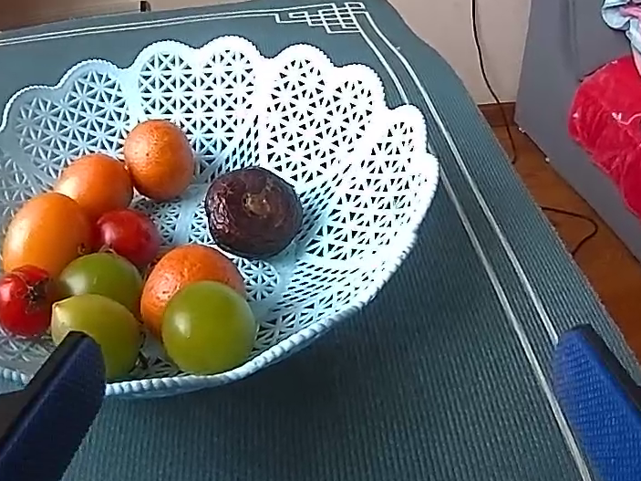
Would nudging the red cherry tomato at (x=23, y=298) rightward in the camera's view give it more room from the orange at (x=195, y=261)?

no

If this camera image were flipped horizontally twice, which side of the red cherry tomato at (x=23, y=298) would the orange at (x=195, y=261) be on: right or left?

right

